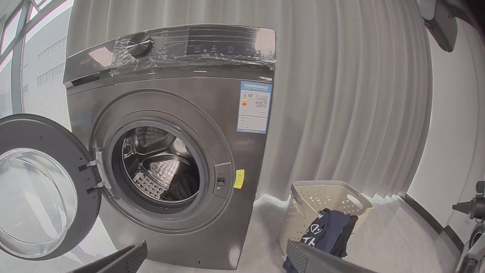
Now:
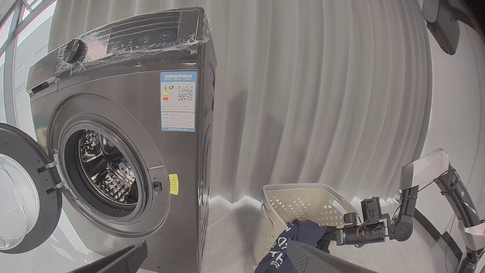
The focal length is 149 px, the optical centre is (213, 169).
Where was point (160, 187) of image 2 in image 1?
[223, 182]
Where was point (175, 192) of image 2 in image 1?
[239, 186]
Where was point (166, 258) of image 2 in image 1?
[210, 252]
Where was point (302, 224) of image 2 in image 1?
[332, 212]
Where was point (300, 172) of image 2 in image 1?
[316, 171]
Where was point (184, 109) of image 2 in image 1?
[259, 114]
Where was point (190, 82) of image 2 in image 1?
[266, 93]
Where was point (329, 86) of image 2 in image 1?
[342, 92]
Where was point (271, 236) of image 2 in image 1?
[301, 225]
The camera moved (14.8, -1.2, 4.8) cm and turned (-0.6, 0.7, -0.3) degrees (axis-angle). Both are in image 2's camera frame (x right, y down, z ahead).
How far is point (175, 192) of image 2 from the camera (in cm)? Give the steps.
Same point in image 1: (239, 186)
Lens distortion: small
Without the rotation = (239, 186) rotated by (0.6, -0.7, 0.3) degrees = (237, 185)
Shift in x = 237 - 175 = 62 px
Pixels from centre = 237 - 213 = 24 px
Depth = (focal length * move right - pixels from centre * move ahead) / shift = (149 * 14.8 - 24 * 4.8) / 62 = (2205.2 - 115.2) / 62 = 2090 / 62 = 33.7 cm
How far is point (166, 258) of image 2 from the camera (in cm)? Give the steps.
Same point in image 1: (210, 252)
Lens distortion: too large to triangulate
Depth: about 46.5 cm
